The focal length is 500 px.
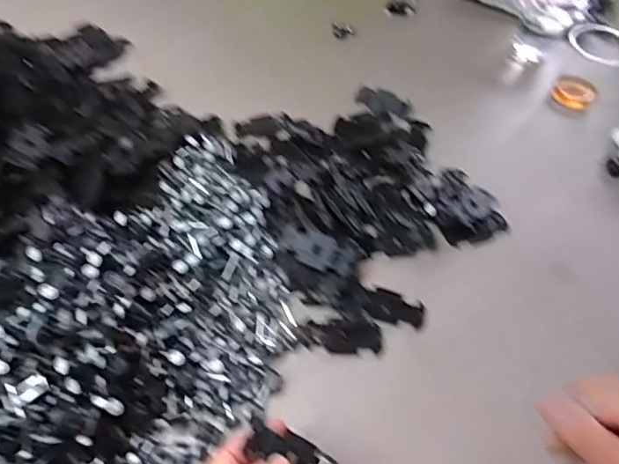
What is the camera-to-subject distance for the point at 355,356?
16.58 inches

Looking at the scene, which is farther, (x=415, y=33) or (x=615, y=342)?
(x=415, y=33)

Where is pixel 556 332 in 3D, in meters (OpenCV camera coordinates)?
(0.199, 0.080, 0.439)

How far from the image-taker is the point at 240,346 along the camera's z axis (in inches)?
16.09

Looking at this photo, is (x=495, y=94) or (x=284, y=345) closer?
(x=284, y=345)

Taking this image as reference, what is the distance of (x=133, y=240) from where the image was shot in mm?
432

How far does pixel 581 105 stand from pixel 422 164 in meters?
0.222

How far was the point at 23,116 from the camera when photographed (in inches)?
17.31

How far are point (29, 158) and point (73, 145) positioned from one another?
0.049 m

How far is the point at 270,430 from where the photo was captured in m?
0.345

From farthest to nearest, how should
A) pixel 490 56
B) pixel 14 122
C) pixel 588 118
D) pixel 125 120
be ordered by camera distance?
pixel 490 56, pixel 588 118, pixel 125 120, pixel 14 122

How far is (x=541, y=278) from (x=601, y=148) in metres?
0.196

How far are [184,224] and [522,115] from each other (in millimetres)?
438

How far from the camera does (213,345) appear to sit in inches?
15.95

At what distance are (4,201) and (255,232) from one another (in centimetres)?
21.9

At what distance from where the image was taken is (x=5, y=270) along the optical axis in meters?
0.395

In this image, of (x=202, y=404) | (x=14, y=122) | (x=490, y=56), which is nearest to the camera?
(x=202, y=404)

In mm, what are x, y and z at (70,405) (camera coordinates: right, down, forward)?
(-158, 114, 328)

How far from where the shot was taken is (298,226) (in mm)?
454

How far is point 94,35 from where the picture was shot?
0.609m

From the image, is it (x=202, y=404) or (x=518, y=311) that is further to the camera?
(x=518, y=311)

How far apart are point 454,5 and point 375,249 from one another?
0.429m

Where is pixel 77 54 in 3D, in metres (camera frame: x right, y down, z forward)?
(-0.278, -0.212, 0.558)
